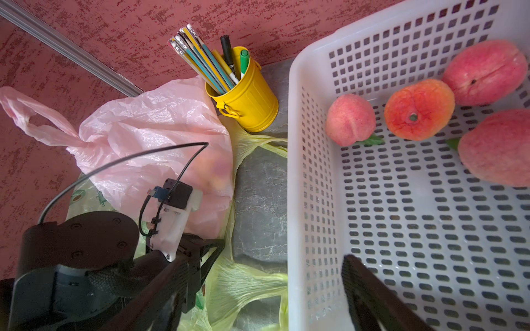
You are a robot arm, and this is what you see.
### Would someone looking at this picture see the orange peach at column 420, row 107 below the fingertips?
No.

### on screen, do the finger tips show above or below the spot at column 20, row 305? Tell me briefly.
The finger tips appear above the spot at column 20, row 305 in the shot.

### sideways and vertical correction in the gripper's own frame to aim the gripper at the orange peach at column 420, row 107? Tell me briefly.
Move 17.1 centimeters to the right and 4.7 centimeters up.

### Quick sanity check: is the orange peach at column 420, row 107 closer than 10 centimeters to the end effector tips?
no

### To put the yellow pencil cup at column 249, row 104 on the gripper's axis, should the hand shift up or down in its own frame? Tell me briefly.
You'd move up.

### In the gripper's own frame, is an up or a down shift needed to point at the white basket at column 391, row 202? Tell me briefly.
Shift down.

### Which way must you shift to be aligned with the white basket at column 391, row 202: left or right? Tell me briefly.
Right!

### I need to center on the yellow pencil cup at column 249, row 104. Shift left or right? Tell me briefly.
Going by the photo, left.

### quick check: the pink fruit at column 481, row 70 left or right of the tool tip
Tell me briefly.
right

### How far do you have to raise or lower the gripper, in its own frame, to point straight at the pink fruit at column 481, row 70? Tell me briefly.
Move the gripper 8.1 centimeters up.

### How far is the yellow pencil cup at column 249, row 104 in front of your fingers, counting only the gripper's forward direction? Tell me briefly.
Approx. 26.4 centimeters.

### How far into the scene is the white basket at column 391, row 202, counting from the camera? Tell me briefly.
Somewhere near 23.8 centimeters.

